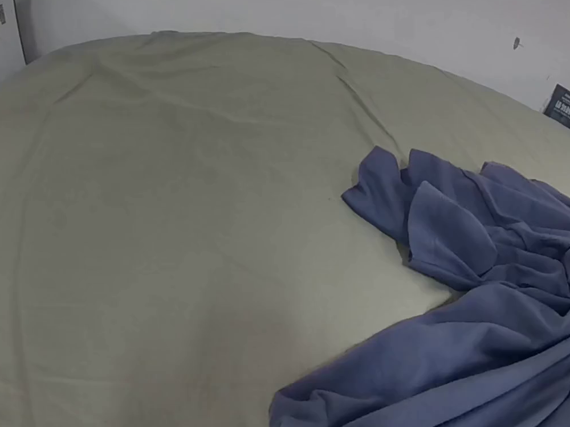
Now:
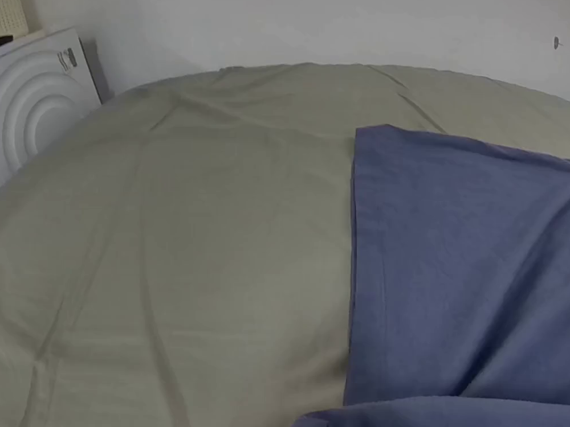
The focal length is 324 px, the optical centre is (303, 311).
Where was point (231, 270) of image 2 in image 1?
[103, 298]
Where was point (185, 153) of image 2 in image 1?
[83, 134]
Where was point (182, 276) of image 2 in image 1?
[50, 302]
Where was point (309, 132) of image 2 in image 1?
[223, 115]
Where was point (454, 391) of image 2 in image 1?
out of view
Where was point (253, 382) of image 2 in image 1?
out of view
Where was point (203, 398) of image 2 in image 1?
out of view
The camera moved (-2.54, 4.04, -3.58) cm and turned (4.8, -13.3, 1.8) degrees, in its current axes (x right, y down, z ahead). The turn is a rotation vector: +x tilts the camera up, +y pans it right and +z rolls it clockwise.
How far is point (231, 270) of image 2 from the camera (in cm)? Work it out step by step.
Match in image 1: (103, 298)
Lens distortion: too large to triangulate
Depth ≈ 23.1 cm
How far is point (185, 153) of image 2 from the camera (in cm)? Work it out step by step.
Match in image 1: (83, 134)
Lens distortion: too large to triangulate
Depth ≈ 36.6 cm
